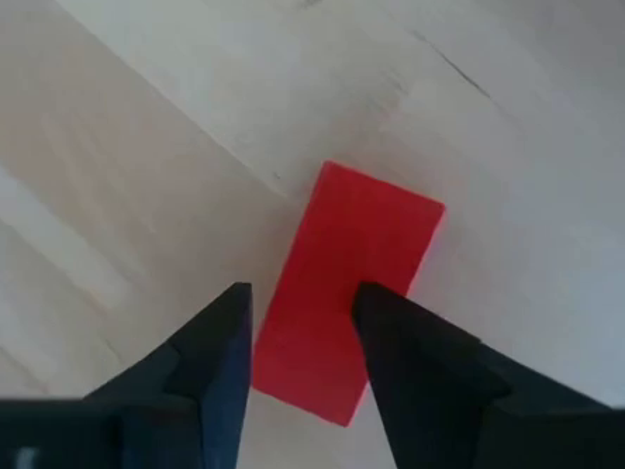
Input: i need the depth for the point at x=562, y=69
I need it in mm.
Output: 111 millimetres
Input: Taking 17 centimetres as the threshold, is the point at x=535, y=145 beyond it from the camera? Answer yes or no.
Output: no
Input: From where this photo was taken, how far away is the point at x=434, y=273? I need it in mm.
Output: 120 millimetres
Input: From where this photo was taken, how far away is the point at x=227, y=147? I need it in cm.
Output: 12 centimetres
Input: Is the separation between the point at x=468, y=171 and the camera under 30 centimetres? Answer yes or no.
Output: yes
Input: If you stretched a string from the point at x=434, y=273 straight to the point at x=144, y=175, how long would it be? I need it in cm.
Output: 8 centimetres
